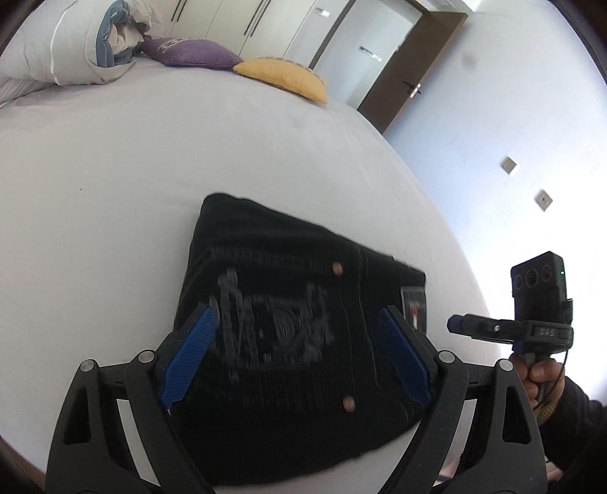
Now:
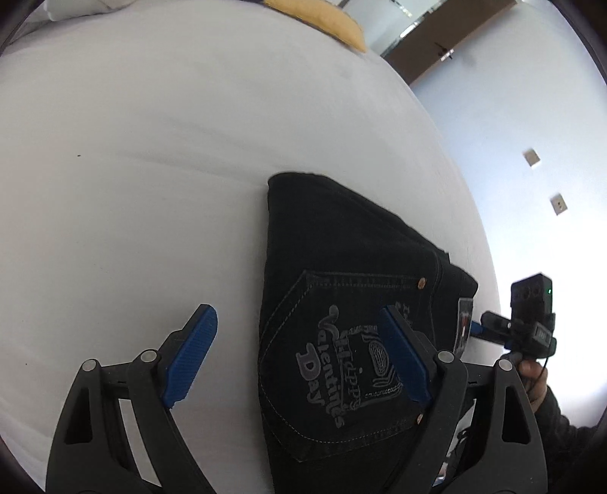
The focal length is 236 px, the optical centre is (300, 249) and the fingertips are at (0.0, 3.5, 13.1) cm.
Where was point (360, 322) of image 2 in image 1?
[264, 291]
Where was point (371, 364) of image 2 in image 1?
[274, 332]
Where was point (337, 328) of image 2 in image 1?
[241, 293]
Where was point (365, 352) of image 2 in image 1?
[269, 320]
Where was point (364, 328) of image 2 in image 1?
[268, 298]
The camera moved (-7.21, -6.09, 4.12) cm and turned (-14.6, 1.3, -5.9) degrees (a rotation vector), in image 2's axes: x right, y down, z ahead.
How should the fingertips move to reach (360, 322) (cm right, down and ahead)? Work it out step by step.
In image 1: (264, 291)
Lens distortion: small
Without the rotation = (264, 291) rotated by (14.6, -1.3, 5.9) degrees = (258, 226)
Shift in x = 258 - 360 = -102 px
Pixels from centre = 258 - 300 = -42 px
Depth = (focal length * move right - pixels from centre * move ahead) / shift = (236 * (-7.21) - (-42) * 4.12) / (-102) = (-1701.56 - (-173.04)) / (-102) = -1528.52 / (-102) = 15.0 cm
Right of the camera ~ 4.1 cm
Down from the camera ~ 4.9 cm
Offset = (right, down, depth) - fingertips = (4.1, 4.9, 15.0) - (0.0, 3.5, 13.1) = (4.1, 1.4, 1.9) cm
Is that point where the fingertips would close? no
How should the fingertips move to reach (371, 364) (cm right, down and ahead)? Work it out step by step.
In image 1: (274, 332)
Lens distortion: too large to triangulate
Depth ~ 13.6 cm
Right of the camera ~ 4.6 cm
Down from the camera ~ 7.5 cm
Offset = (right, down, depth) - fingertips = (4.6, 7.5, 13.6) - (0.0, 3.5, 13.1) = (4.6, 4.0, 0.5) cm
Is that point where the fingertips would close? no
